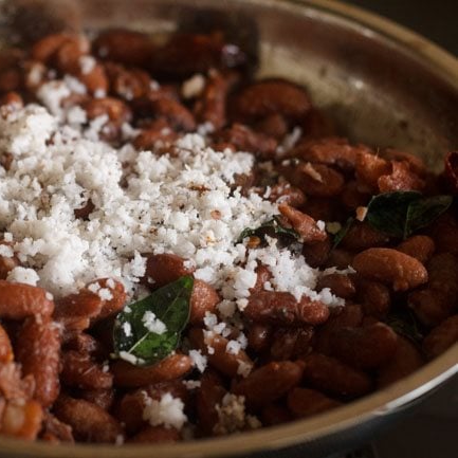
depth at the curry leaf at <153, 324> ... 24 centimetres.
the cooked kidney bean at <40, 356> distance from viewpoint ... 23 centimetres.
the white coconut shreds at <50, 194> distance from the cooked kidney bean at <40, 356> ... 5 centimetres.
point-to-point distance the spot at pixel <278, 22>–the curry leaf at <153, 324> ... 11 centimetres.
